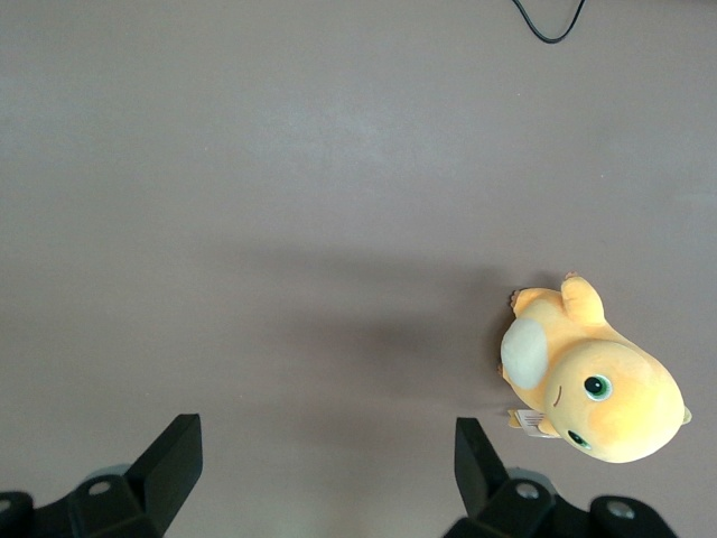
[request] How far from the camera would you say the point at (373, 161) is (inches)? Digits only.
[reply] 21.9
[request] Compute the depth difference, the point at (550, 299) minus the plush seen at (594, 382). Measure in inches. Digits only.
[reply] 3.6
[request] Could you estimate how far the point at (510, 396) is from the camera (inches)? Digits only.
[reply] 25.1
[request] Can you tell me whether the point at (108, 385) or the point at (202, 47) is closer to the camera?
[reply] point at (202, 47)
[request] Tell me how far into the scene the point at (143, 350) sits, measured from the camera. Measure in inches. Digits only.
[reply] 23.8
[request] what is distance of the point at (406, 116) to the camera
Measure in inches. Digits only.
[reply] 21.5
[request] distance the point at (406, 116) and the plush seen at (594, 382)
Measure in inches. Digits only.
[reply] 14.2
